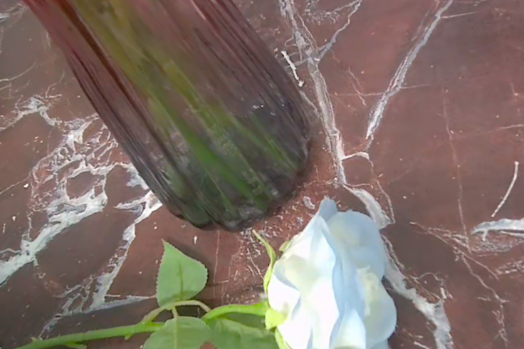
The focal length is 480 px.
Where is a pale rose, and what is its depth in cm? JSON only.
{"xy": [331, 303], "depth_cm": 19.8}
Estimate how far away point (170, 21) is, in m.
0.19
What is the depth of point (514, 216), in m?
0.26
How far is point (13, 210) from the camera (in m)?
0.37
